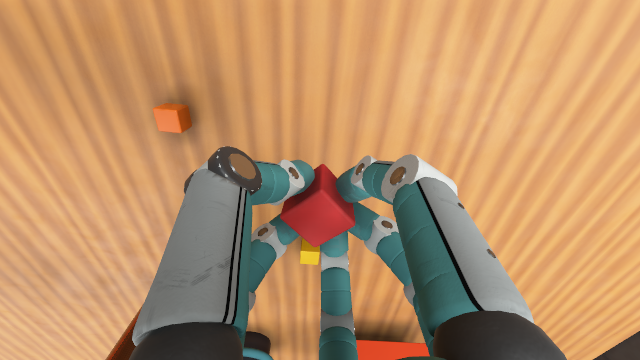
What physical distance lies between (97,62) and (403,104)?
1.099 ft

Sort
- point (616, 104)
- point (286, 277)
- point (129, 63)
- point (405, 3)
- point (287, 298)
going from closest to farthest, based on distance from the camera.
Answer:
point (405, 3), point (129, 63), point (616, 104), point (286, 277), point (287, 298)

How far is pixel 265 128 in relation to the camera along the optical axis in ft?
0.907

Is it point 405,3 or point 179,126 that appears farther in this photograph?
point 179,126

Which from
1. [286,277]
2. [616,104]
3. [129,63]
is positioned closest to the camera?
[129,63]

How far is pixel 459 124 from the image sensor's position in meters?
0.273

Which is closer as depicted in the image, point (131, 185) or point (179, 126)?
point (179, 126)

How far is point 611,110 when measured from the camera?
0.866 feet

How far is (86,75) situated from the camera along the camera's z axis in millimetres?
246

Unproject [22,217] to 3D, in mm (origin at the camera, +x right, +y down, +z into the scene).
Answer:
(-462, 58, 351)

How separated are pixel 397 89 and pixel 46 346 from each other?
99.1 centimetres

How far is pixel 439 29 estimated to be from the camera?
0.734 ft

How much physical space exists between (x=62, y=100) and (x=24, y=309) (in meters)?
0.549

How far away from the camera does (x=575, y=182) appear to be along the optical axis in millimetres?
315

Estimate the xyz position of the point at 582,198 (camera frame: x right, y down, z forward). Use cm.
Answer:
(38.2, 2.7, 32.9)

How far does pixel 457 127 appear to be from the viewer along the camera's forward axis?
0.902 ft

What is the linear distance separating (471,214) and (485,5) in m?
0.265

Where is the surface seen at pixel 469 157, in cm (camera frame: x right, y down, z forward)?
(19.5, -2.9, 29.6)

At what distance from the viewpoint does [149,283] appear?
0.437 meters

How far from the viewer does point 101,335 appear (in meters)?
0.542

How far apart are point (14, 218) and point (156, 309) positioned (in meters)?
0.548

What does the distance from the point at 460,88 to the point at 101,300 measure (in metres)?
0.733
